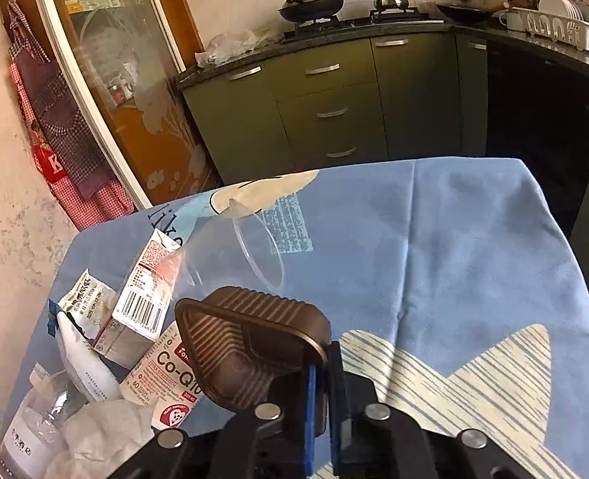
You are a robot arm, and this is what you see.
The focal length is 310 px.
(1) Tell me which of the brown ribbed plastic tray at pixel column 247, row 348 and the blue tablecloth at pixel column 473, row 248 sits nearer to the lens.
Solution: The brown ribbed plastic tray
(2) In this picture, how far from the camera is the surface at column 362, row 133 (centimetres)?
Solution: About 140.8 centimetres
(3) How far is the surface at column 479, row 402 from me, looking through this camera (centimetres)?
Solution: About 13.2 centimetres
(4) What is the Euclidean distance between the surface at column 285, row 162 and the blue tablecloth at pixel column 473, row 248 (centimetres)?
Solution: About 139.0 centimetres
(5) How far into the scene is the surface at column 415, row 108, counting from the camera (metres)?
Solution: About 1.294 metres
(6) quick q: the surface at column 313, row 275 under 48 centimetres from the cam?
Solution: Yes
